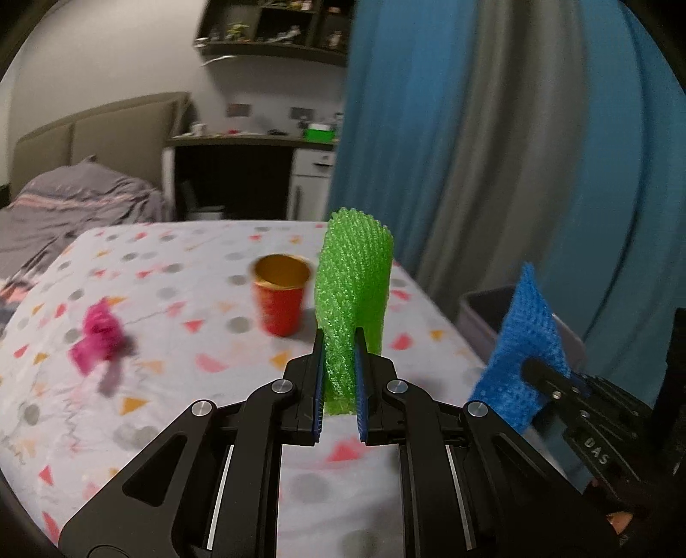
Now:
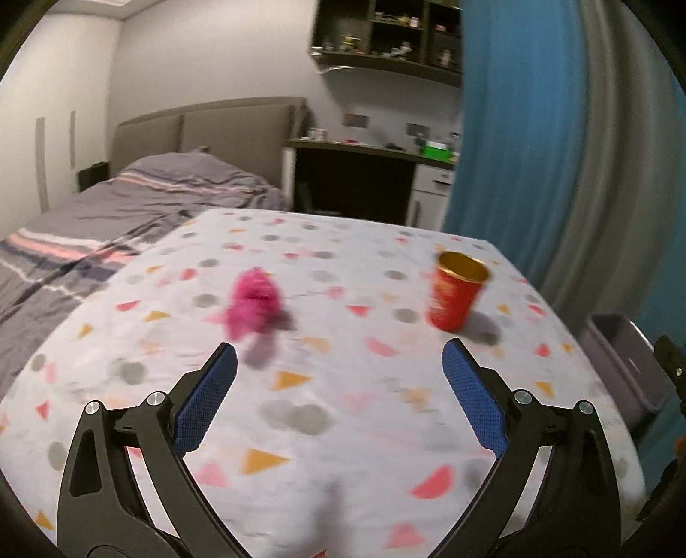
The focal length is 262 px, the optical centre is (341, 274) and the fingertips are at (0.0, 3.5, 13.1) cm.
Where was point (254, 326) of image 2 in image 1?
[101, 357]
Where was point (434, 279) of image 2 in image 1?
[253, 286]
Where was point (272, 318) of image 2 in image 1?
[117, 346]
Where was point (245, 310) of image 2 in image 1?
[88, 346]
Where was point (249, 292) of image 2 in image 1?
[92, 327]
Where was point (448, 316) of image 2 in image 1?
[276, 323]
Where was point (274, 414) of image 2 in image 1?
[122, 437]
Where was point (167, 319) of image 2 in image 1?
[47, 360]
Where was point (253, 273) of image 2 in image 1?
[96, 306]
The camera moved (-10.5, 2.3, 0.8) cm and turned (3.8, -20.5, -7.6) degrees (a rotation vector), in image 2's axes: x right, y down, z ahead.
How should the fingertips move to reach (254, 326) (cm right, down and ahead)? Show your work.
Match in image 1: (101, 357)
Lens distortion: too large to triangulate
Depth ≈ 23.7 cm
Right of the camera ≈ -8.3 cm
Down from the camera ≈ 5.0 cm
Offset = (right, down, depth) − fingertips = (-8.3, 5.0, 23.7) − (0.0, 3.5, 13.1) = (-8.3, 1.5, 10.6) cm
Would closing now pinch that exact spot? no
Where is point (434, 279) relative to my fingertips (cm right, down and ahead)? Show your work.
Match in image 1: (253, 286)
Lens distortion: too large to triangulate
Depth ≈ 29.3 cm
Right of the camera ≈ 11.0 cm
Down from the camera ≈ 0.6 cm
Offset = (right, down, depth) − fingertips = (11.0, 0.6, 29.3) − (0.0, 3.5, 13.1) = (11.0, -2.9, 16.2) cm
Would closing now pinch that exact spot? no
